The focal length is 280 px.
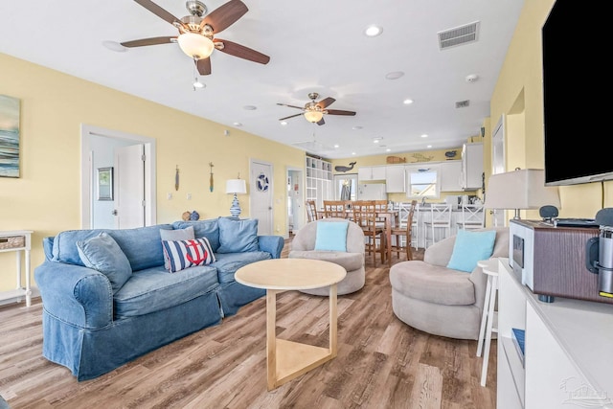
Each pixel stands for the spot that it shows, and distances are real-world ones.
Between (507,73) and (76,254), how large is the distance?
14.0 ft

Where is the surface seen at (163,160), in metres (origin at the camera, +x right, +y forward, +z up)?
(-2.31, 4.59, 0.71)

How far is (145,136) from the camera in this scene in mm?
4312

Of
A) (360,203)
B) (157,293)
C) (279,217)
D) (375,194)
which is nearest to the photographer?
(157,293)

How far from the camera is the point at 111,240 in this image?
7.22 feet

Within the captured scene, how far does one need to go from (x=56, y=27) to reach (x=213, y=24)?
1.60 m

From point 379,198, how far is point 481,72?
5977 millimetres

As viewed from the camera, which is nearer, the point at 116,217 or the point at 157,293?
the point at 157,293

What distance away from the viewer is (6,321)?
8.52ft

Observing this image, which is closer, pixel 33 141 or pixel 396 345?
pixel 396 345

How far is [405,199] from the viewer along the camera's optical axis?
913 centimetres

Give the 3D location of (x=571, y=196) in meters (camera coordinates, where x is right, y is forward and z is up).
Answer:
(1.49, 1.60, 0.04)

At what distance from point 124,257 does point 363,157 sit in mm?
8580

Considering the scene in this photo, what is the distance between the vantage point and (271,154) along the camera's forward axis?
7.16 meters

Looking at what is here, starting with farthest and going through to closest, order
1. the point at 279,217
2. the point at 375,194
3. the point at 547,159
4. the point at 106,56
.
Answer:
the point at 375,194
the point at 279,217
the point at 106,56
the point at 547,159

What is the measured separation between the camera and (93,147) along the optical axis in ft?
16.9

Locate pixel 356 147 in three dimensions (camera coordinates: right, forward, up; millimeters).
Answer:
(1455, 8242, 1635)

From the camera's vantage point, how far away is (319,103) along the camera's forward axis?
386 cm

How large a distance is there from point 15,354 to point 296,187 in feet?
23.0

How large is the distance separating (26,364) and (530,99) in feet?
13.3

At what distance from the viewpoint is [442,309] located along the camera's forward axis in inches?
86.4

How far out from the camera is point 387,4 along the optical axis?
2.26 metres

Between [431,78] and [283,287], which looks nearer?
[283,287]
